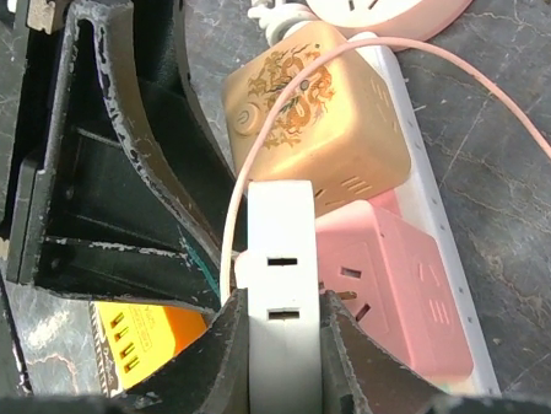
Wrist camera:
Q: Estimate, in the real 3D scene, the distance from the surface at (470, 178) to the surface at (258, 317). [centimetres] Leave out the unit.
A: 16.6
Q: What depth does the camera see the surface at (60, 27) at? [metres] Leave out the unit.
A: 0.157
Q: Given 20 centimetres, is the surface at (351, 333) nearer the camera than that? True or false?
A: true
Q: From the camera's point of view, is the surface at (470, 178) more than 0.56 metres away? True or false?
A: false
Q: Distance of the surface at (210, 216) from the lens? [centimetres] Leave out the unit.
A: 23.7
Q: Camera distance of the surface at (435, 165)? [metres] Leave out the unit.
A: 0.260
